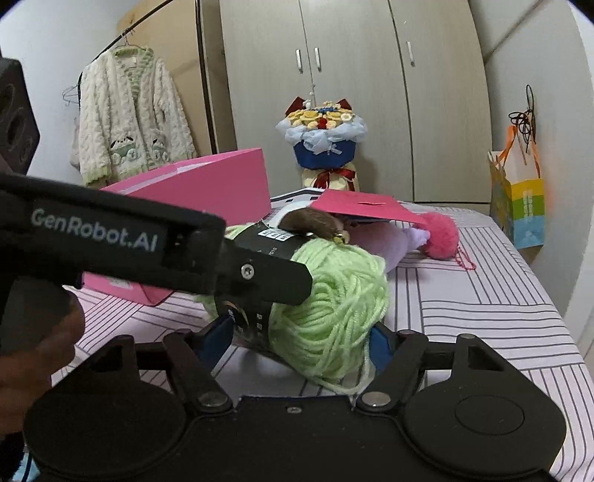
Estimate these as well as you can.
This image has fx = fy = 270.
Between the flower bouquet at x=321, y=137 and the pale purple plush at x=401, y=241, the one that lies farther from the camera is the flower bouquet.
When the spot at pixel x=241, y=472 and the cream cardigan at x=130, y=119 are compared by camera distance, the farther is the cream cardigan at x=130, y=119.
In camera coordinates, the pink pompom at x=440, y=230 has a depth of twenty-six centimetres.
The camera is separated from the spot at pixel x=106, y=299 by twenty-six centimetres.
